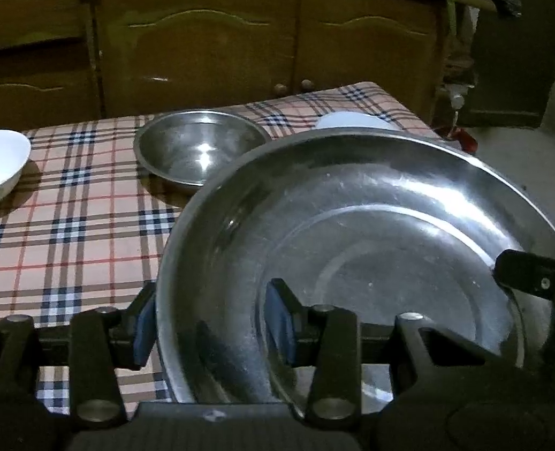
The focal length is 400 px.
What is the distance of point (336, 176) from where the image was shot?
22.5 centimetres

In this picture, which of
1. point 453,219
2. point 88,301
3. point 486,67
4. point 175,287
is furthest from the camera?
point 486,67

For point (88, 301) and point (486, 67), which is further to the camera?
point (486, 67)

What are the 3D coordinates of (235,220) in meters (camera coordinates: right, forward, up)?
(-0.020, 0.190, 0.002)

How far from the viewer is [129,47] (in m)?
0.637

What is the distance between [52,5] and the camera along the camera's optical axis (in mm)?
521

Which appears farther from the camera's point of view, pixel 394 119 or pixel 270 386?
pixel 394 119

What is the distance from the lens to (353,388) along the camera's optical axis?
7.1 centimetres

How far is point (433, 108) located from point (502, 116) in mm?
1224

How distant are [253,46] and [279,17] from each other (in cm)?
7.7

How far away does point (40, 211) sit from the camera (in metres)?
0.410

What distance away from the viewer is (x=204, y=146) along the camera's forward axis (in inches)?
20.43

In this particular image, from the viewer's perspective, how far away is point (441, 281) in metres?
0.205

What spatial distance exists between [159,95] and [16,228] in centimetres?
42.6

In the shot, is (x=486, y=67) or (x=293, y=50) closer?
(x=293, y=50)

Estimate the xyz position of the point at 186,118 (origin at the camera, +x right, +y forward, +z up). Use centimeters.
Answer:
(-12.1, 51.4, 14.5)

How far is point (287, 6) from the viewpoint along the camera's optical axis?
67.0cm

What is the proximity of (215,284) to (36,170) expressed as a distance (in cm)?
42.8

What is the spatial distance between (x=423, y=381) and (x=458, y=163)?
7.27 inches

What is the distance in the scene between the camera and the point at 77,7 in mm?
543

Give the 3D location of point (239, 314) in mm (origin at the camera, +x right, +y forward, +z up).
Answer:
(-16, 172, -39)

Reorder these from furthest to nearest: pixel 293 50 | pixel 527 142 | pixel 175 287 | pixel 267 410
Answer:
1. pixel 527 142
2. pixel 293 50
3. pixel 175 287
4. pixel 267 410

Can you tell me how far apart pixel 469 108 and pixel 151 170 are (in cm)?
174.9
